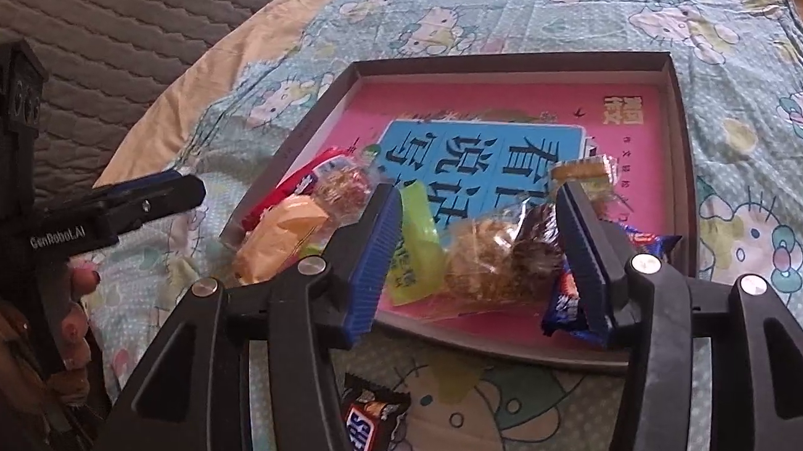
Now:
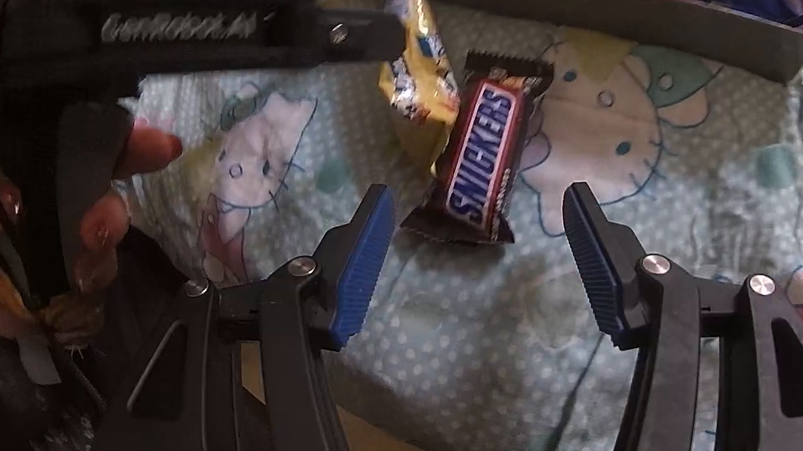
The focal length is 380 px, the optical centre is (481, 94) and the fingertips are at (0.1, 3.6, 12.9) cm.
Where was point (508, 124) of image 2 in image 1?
[367, 445]
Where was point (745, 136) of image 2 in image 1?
[592, 448]
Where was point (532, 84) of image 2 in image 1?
[389, 411]
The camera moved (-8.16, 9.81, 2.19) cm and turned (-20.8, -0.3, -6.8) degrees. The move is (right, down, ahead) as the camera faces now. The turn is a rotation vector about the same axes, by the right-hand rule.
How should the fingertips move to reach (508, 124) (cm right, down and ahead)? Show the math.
In image 1: (367, 445)
Lens distortion: too large to triangulate
Estimated depth ≈ 14.8 cm
Right of the camera = (x − centre x) × depth / focal length = (508 − 481) × 14.8 / 380 = 1.1 cm
Down from the camera = (y − centre y) × depth / focal length = (124 − 94) × 14.8 / 380 = 1.2 cm
From the fingertips = (right, down, depth) − fingertips = (1.1, 1.2, 14.8) − (0.1, 3.6, 12.9) = (1.0, -2.4, 1.9) cm
Is that point where the fingertips would close? no
